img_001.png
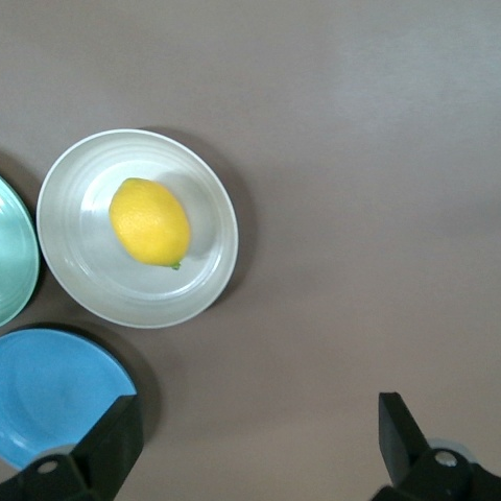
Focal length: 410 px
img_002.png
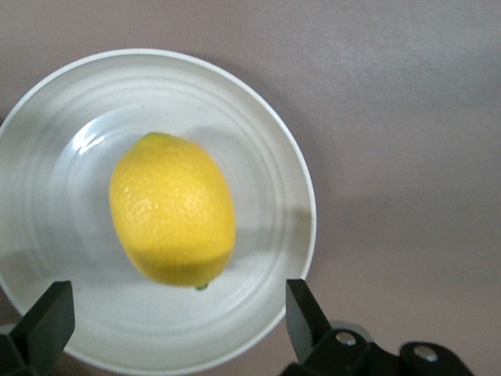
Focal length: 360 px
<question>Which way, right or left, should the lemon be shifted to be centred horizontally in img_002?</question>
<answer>Right</answer>
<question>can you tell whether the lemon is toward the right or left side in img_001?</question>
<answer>Left</answer>
